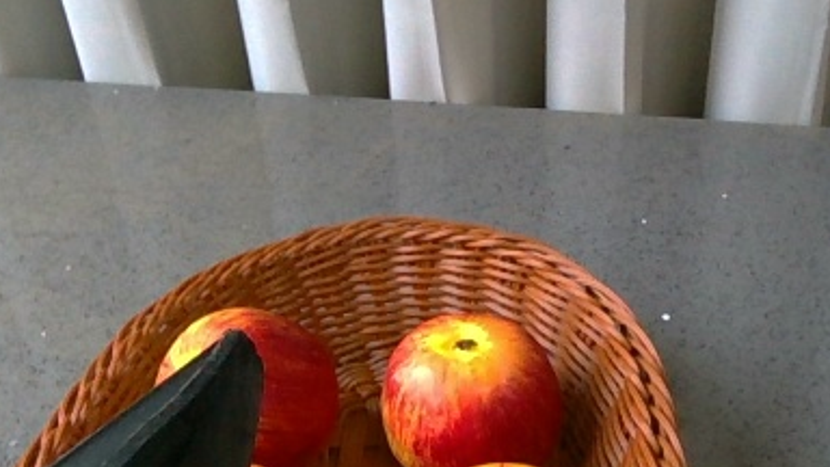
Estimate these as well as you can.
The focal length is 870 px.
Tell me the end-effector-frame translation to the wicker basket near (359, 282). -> 8.9 centimeters to the left / 18.7 centimeters down / 26.8 centimeters forward
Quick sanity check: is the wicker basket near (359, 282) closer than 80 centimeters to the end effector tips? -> Yes
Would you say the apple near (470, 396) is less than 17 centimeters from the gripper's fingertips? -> No
